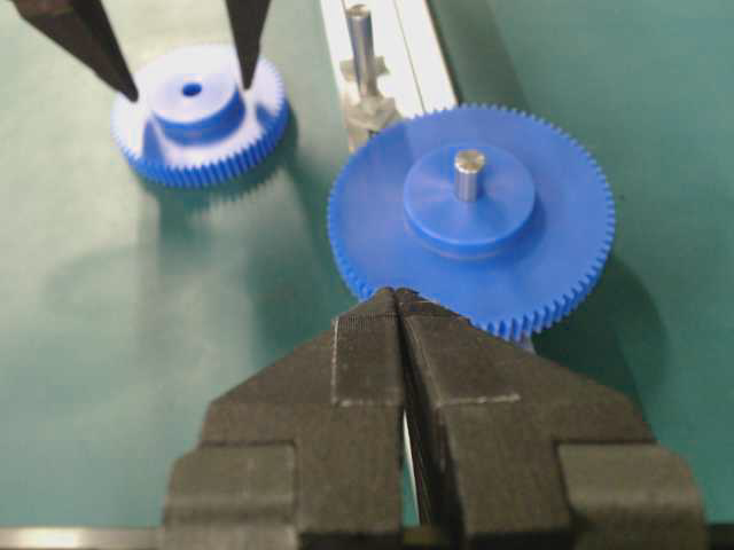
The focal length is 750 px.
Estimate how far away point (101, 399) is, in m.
0.34
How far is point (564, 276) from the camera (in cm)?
29.6
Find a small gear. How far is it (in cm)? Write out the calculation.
Position in the image: (197, 131)
Edge pixels: (124, 153), (279, 76)
Size in pixels = √((279 − 124)² + (153 − 76)²) = 173 px
Actual size ≈ 9.8 cm
Distance from the camera = focal length × actual size / size in pixels = 750 × 9.8 / 173 = 42.5 cm
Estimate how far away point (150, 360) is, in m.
0.35
